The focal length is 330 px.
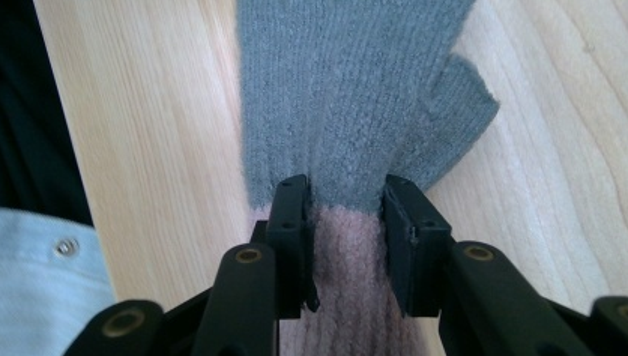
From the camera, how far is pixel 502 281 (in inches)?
2.37

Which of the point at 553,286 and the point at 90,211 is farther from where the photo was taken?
the point at 90,211

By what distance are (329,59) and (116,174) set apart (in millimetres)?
119

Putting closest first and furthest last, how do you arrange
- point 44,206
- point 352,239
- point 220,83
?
point 352,239
point 220,83
point 44,206

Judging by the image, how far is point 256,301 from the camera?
5.6cm

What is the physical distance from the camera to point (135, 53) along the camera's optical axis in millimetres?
157

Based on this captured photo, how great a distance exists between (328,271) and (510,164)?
91 mm

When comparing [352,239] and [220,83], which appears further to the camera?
[220,83]

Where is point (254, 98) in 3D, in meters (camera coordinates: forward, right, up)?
(0.127, -0.023, 0.031)

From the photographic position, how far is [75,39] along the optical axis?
161 millimetres

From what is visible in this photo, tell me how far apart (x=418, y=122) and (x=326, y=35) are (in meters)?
0.04

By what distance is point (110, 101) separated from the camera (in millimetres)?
159

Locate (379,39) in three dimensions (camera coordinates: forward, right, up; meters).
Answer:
(0.105, 0.021, 0.045)

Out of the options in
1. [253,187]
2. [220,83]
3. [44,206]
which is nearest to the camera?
[253,187]

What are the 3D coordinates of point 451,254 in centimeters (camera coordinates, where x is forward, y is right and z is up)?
(7.0, 3.0, -1.7)

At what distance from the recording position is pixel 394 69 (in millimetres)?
104

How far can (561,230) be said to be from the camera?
0.435 feet

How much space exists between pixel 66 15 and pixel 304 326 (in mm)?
185

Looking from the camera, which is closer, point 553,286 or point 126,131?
point 553,286

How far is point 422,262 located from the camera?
76 millimetres

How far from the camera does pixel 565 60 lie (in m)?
0.13

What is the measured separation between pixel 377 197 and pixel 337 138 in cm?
2.3
